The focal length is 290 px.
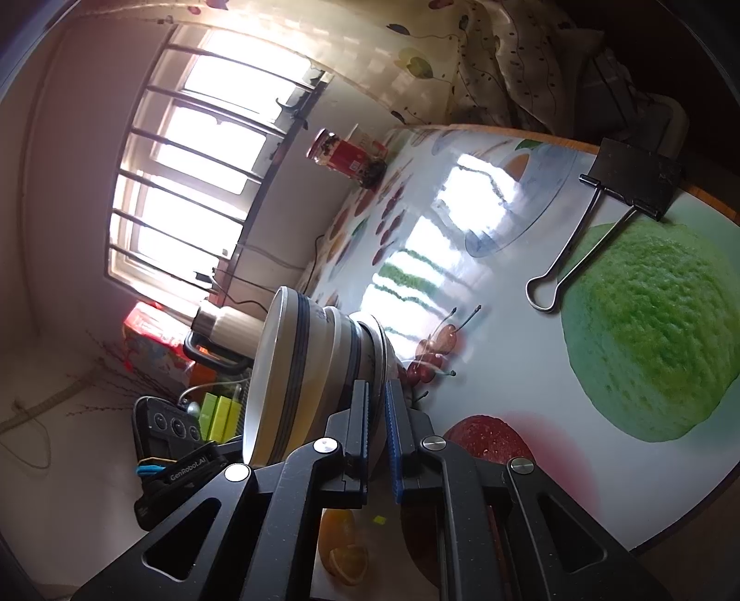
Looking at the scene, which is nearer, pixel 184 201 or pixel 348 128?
pixel 348 128

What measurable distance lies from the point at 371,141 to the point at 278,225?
37.2 cm

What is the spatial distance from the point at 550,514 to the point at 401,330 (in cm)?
16.7

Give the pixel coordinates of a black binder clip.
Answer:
(634,178)

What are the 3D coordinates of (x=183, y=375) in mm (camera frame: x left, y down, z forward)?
(643, 212, 818)

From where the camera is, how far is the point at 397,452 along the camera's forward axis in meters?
0.074

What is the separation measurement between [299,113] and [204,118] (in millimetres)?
338

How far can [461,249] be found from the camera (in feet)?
0.586

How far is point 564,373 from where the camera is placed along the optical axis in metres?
0.086

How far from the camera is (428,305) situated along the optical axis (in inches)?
7.46

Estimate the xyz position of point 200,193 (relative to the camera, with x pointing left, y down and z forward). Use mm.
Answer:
(526, -376, 718)

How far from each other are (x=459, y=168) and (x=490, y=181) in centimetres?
5.6

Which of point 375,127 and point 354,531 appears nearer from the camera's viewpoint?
point 354,531

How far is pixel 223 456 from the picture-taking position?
0.550 ft

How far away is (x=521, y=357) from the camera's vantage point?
0.354ft

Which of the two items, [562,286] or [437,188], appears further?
[437,188]

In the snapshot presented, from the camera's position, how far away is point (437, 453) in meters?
0.071

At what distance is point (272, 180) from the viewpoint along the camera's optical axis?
670mm
